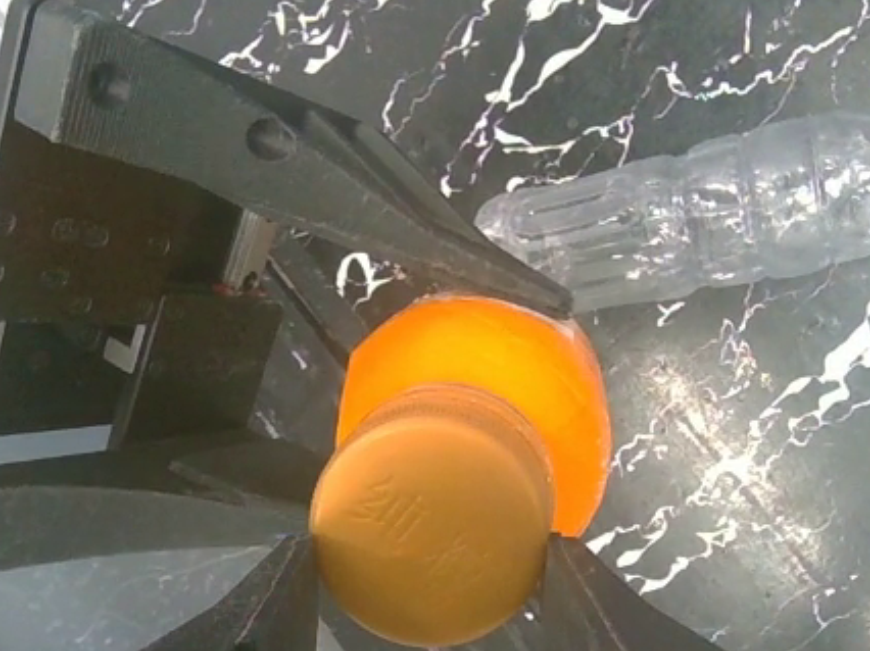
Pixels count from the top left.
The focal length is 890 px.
Measured perpendicular to the gripper's pointing axis, is the orange bottle seen at (470,466) more than 4.7 cm away? No.
The labelled bottle seen at (783,201) stays put while the orange bottle seen at (470,466) is moved to it. Is that move closer to the camera or farther from the camera? Farther.
Is rightward gripper motion going to take it away from the labelled bottle seen at (783,201)? No.
Tell me if the orange bottle seen at (470,466) is up or down from the labelled bottle seen at (783,201) in this photo. Down.
